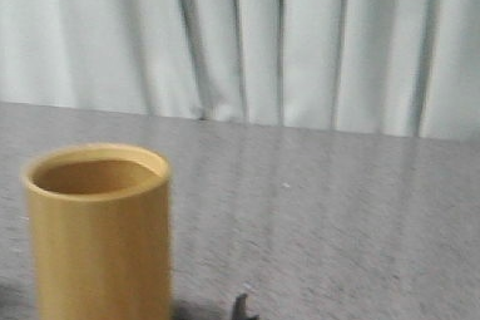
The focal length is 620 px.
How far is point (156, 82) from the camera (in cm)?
87.9
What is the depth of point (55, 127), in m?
0.834
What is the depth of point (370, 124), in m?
0.807
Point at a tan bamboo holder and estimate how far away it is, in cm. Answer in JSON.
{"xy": [98, 197], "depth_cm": 31.3}
